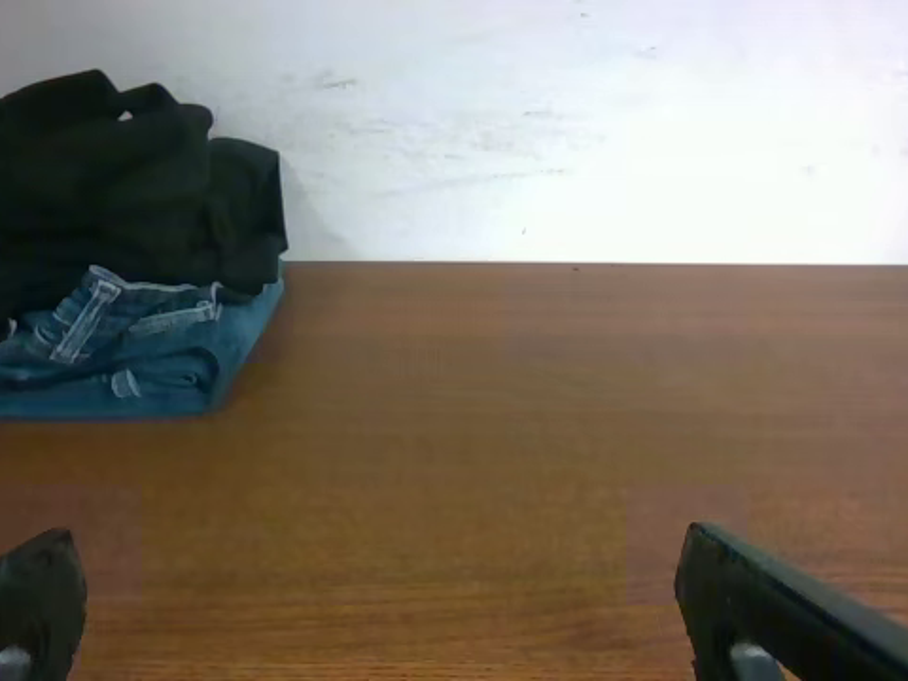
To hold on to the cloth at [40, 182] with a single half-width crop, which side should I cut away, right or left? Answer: right
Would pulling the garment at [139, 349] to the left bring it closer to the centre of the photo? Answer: no
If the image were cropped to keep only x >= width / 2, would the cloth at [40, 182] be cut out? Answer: yes
